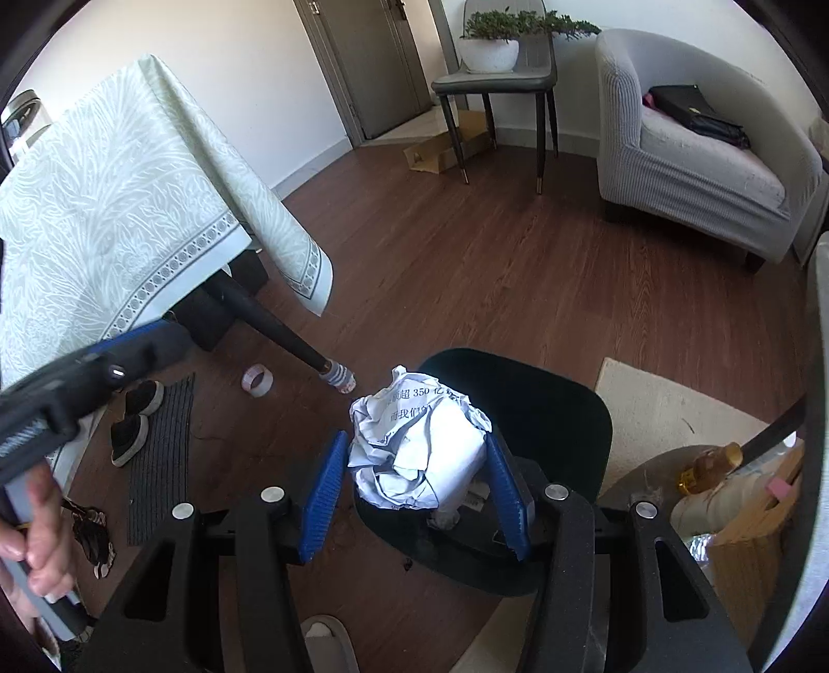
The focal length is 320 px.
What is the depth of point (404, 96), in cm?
179.0
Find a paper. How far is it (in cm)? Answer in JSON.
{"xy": [418, 452], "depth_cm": 9.6}
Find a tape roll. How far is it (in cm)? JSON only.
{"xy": [257, 379], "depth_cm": 74.8}
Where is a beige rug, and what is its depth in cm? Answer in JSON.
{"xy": [657, 414], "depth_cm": 47.6}
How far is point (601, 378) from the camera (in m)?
0.556
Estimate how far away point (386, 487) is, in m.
0.096
